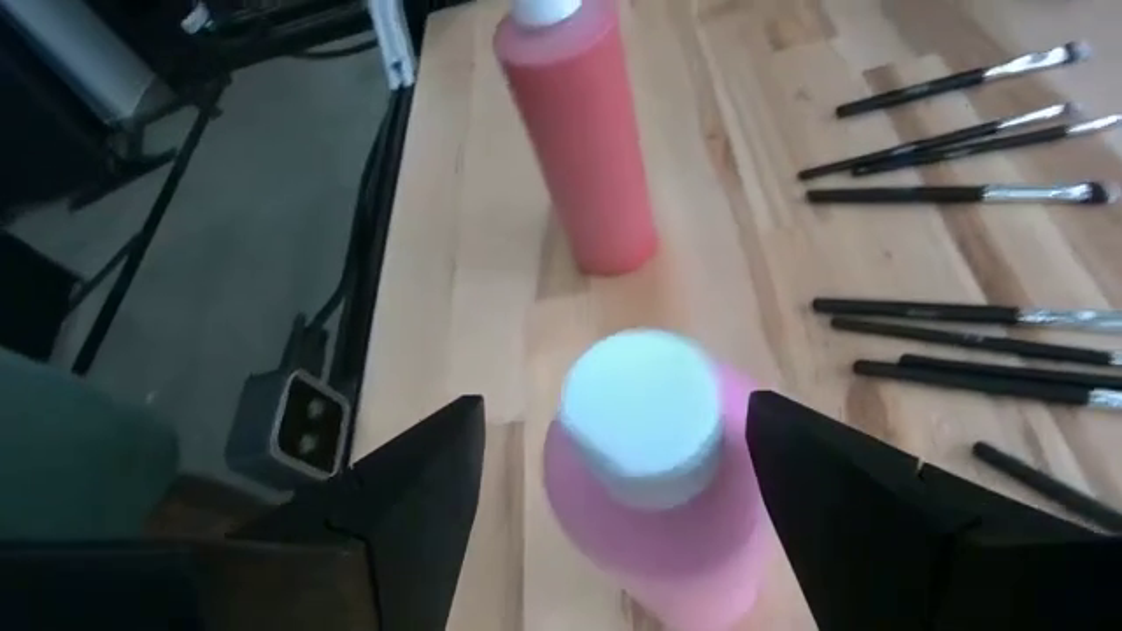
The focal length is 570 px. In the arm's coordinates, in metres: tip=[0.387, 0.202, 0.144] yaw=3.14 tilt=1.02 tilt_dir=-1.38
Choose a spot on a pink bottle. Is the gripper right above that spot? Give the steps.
Pink bottle: pixel (558, 44)
Going straight down, the gripper lands at: (632, 420)
Error right in the image: about -0.019 m
Error up in the image: about 0.154 m
Image right, in the arm's axes = (cos(yaw), sin(yaw)) = (cos(3.14), sin(3.14)) = (-1.000, 0.002)
Image up, in the arm's axes = (-sin(yaw), cos(yaw)) = (-0.002, -1.000)
Move = error right * image right + error up * image up = -0.019 * (-1.000, 0.002) + 0.154 * (-0.002, -1.000) = (0.019, -0.154) m
Goal = tip + move = (0.387, 0.202) + (0.019, -0.154) = (0.406, 0.048) m
Distance to move = sqrt(0.019^2 + (-0.154)^2) = 0.155 m
Lined up (within 0.02 m)? 0.155 >= 0.02, so no
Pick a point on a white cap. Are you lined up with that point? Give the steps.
White cap: pixel (640, 397)
Going straight down, the gripper lands at: (632, 420)
Error right in the image: about 0.002 m
Error up in the image: about 0.005 m
Image right, in the arm's axes = (cos(yaw), sin(yaw)) = (cos(3.14), sin(3.14)) = (-1.000, 0.002)
Image up, in the arm's axes = (-sin(yaw), cos(yaw)) = (-0.002, -1.000)
Move = error right * image right + error up * image up = 0.002 * (-1.000, 0.002) + 0.005 * (-0.002, -1.000) = (-0.002, -0.005) m
Goal = tip + move = (0.387, 0.202) + (-0.002, -0.005) = (0.385, 0.197) m
Distance to move = sqrt((-0.002)^2 + (-0.005)^2) = 0.005 m
Lined up (within 0.02 m)? 0.005 < 0.02, so yes
